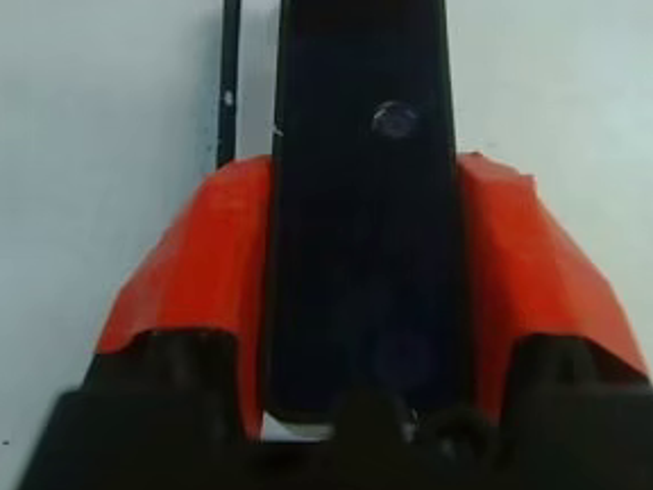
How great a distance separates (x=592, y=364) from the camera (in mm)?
72

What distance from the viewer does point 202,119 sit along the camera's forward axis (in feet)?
0.553

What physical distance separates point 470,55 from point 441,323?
0.094 meters

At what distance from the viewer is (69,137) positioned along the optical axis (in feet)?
0.553

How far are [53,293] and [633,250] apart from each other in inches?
5.56

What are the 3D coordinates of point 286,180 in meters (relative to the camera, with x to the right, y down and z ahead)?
(-0.006, -0.010, 0.110)

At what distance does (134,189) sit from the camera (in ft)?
0.548

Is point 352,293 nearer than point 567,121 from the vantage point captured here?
Yes

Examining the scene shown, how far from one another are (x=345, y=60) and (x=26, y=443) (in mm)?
116

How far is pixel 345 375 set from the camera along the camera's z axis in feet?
0.325

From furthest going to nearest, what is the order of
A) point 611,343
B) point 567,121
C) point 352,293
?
point 567,121 → point 352,293 → point 611,343

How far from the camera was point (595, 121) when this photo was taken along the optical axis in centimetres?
16.7

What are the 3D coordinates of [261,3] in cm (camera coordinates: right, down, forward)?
(-1.4, -5.3, 15.0)

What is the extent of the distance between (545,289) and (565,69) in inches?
4.17

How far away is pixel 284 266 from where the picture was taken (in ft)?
0.346

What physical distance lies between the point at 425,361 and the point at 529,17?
0.111m

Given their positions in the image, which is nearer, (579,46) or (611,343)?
(611,343)

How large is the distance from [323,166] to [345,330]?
0.027 m

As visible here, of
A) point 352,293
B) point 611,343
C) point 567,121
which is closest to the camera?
point 611,343

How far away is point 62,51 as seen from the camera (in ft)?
0.560

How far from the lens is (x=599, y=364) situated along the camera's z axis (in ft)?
0.241

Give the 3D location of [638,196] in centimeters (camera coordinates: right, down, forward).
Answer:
(7.8, -1.2, 16.5)
